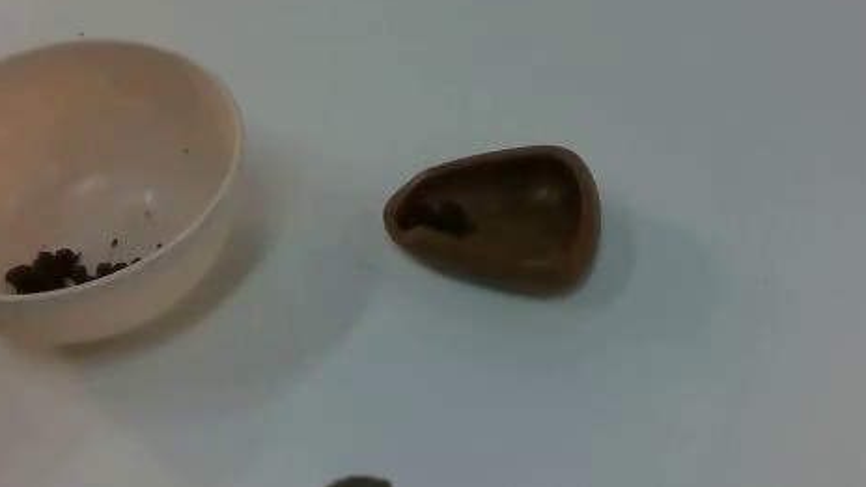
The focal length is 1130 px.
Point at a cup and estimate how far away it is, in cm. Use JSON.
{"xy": [499, 217], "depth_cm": 50.7}
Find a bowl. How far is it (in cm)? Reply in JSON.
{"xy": [60, 187], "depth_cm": 52.5}
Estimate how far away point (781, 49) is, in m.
0.587
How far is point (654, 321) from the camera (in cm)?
47.5
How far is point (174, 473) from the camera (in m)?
0.438
